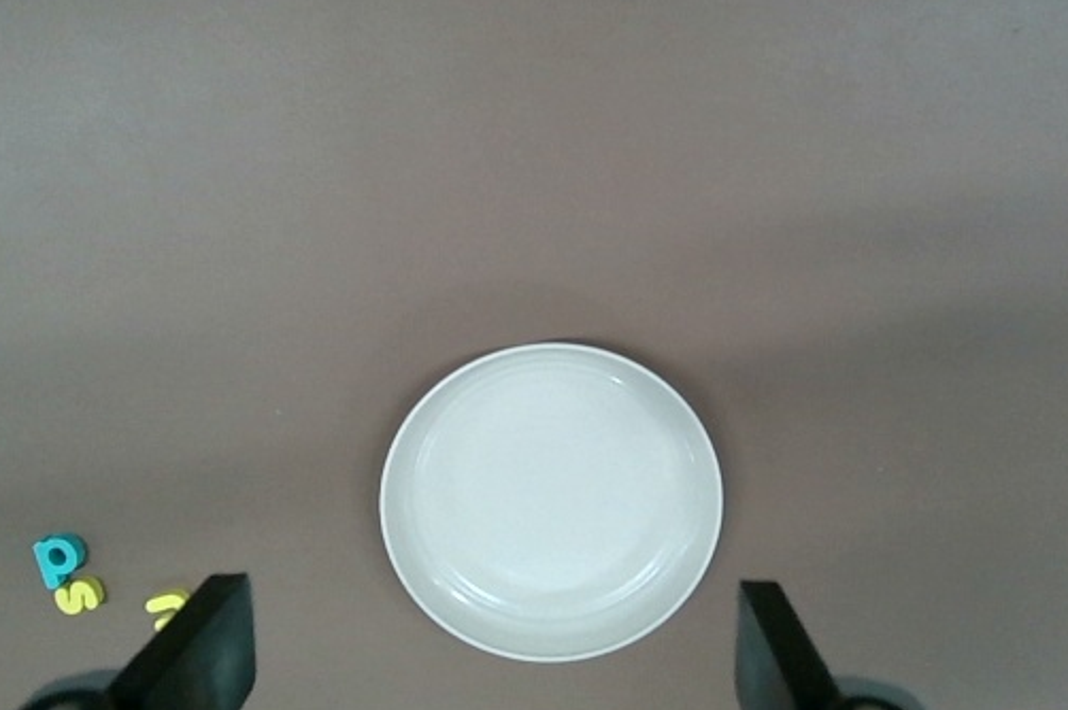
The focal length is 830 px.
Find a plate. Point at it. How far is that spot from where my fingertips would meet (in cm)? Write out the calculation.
Where the fingertips would meet: at (502, 598), depth ≈ 16.4 cm
Plate: at (554, 477), depth ≈ 49.7 cm
Forward = object depth - fingertip depth = 49.7 - 16.4 = 33.3 cm
Right of the fingertips ≈ 1.0 cm
Down from the fingertips ≈ 4.8 cm
Total distance = sqrt(forward^2 + right^2 + down^2) = sqrt(33.3^2 + 1.0^2 + 4.8^2) = 33.7 cm
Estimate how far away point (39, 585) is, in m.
0.504
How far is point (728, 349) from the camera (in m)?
0.487
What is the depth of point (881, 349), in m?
0.489
